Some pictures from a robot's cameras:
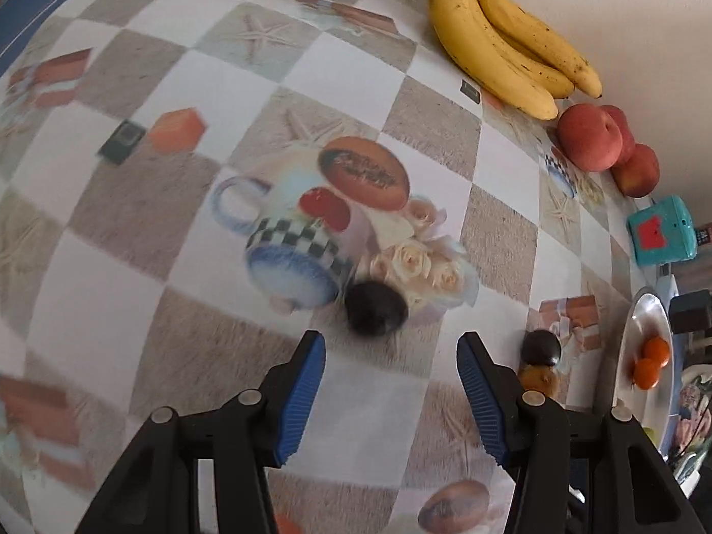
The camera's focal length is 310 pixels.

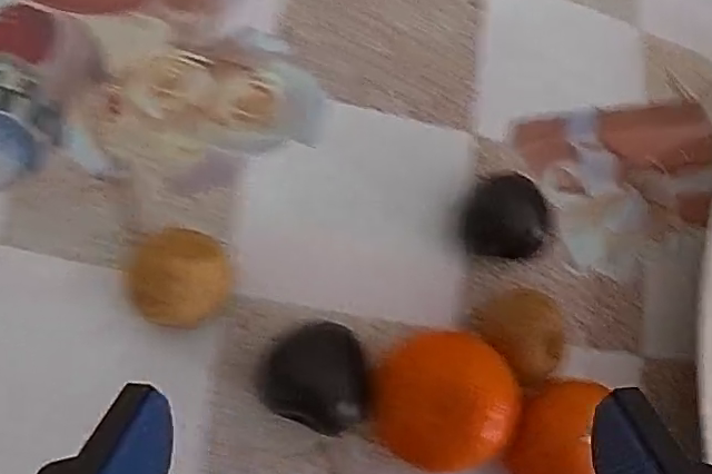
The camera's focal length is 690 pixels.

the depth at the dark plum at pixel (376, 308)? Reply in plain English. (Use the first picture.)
Roughly 13.4 centimetres from the viewpoint.
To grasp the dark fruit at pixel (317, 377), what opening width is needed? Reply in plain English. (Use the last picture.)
Close to 2.8 centimetres.
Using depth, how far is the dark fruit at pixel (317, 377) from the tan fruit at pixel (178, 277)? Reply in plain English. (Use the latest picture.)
Estimated: 4.1 centimetres.
